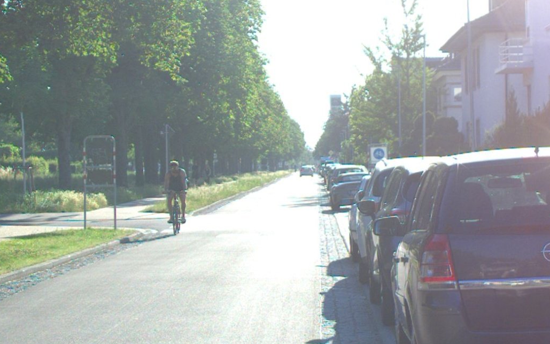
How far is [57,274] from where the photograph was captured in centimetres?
2727

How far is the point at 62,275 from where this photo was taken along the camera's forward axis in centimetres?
2684

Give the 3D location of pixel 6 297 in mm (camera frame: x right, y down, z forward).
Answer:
(-3326, 1542, 22587)

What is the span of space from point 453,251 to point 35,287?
45.0ft

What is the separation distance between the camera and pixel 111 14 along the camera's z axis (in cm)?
4094

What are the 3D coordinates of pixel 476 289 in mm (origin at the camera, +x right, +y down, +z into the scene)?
(1246, 719, 11341)

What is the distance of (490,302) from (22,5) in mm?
32643

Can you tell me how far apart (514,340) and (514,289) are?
0.31 meters

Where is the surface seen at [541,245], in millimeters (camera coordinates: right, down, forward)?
(1645, 453, 11337)

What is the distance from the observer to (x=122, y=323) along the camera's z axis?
1806 centimetres

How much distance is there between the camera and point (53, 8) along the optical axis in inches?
1611

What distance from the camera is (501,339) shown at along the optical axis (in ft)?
37.2

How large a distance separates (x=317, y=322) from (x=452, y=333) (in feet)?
23.7

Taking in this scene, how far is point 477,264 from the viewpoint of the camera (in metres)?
11.4

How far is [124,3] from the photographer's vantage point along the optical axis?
131 feet

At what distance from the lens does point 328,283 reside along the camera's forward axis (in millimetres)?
24114

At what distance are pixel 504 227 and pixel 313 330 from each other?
6362 millimetres
